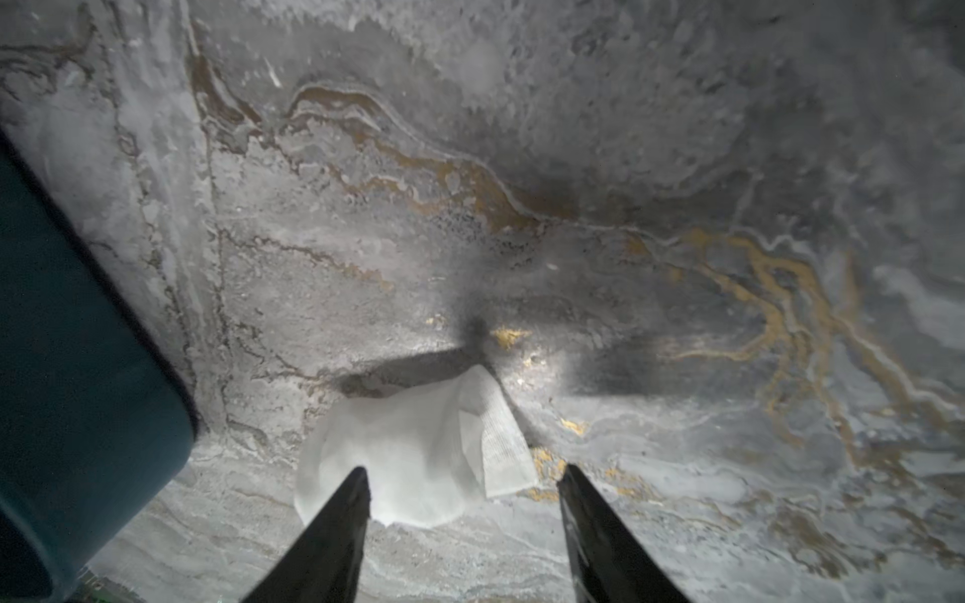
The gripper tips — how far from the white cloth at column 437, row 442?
The fingertips are 1.5 centimeters from the white cloth at column 437, row 442.
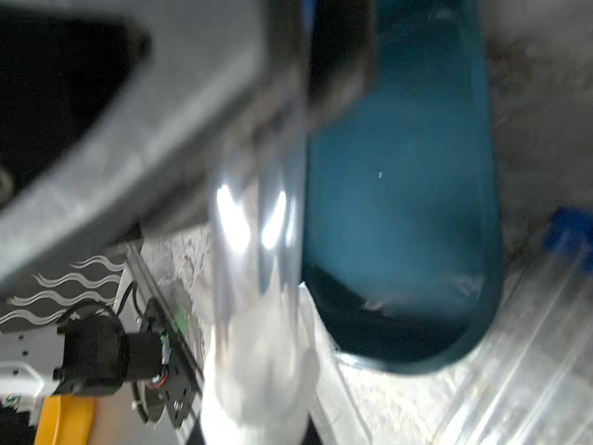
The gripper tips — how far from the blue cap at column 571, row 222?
The fingertips are 16.7 centimeters from the blue cap at column 571, row 222.
